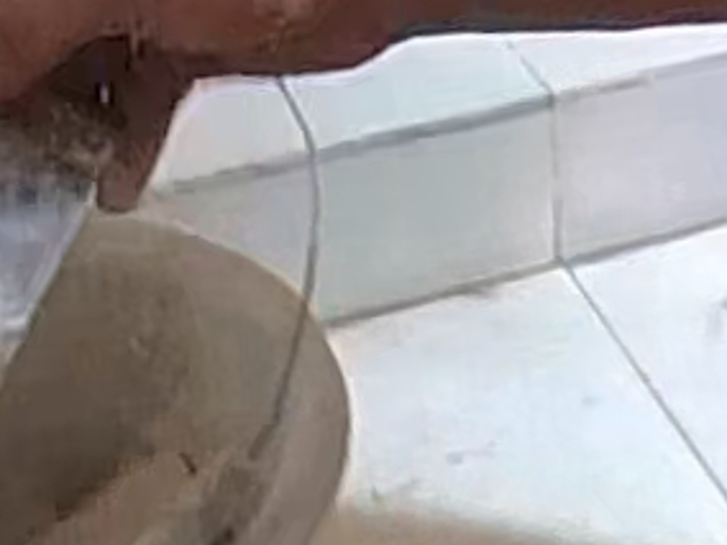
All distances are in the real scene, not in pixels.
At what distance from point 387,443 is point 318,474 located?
0.937 ft

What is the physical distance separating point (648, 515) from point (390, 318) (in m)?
0.199

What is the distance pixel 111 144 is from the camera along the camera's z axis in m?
0.361

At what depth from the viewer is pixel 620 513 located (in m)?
0.684

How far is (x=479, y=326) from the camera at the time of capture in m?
0.810

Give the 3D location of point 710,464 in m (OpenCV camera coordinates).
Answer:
(0.168, 0.093, 0.705)

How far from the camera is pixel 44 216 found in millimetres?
346

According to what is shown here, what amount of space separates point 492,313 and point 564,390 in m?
0.076

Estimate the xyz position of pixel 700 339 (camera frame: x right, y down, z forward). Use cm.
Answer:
(18.3, 3.6, 79.0)

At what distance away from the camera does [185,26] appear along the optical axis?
1.093 ft

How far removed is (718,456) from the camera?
709 millimetres

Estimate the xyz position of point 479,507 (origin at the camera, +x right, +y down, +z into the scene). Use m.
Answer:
(0.056, 0.112, 0.698)

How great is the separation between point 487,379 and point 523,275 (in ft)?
0.282

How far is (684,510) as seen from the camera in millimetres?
682

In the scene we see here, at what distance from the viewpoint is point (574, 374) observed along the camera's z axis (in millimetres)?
768

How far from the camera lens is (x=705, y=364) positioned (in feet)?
2.528
